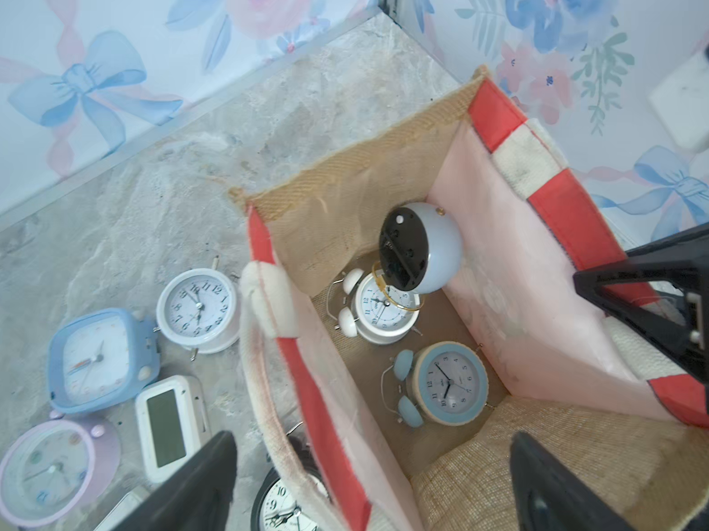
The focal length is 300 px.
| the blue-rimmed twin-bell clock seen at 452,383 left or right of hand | Right |
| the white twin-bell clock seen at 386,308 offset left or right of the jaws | Right by 0.8 cm |
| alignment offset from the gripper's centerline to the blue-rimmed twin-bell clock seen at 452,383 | Right by 8.0 cm, then down by 16.5 cm |
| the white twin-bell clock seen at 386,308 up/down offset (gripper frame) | Down by 10.8 cm |
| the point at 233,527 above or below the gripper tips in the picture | Below |
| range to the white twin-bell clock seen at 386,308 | 35.3 cm |
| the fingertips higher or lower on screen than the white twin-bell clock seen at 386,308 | Lower |
